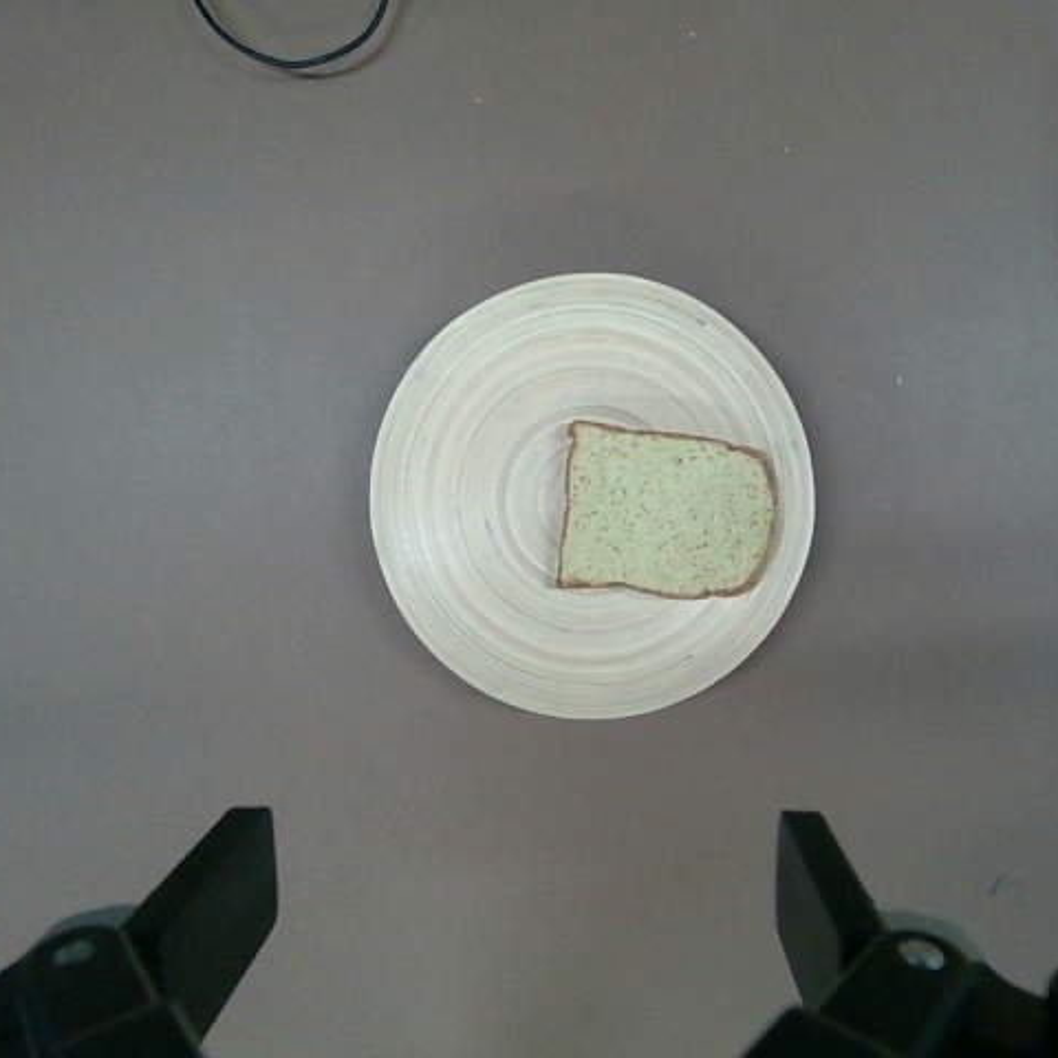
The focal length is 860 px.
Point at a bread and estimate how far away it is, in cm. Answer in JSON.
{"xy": [668, 512], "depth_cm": 58.3}
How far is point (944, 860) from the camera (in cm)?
63.0
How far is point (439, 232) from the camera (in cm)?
61.0
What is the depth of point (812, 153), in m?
0.595
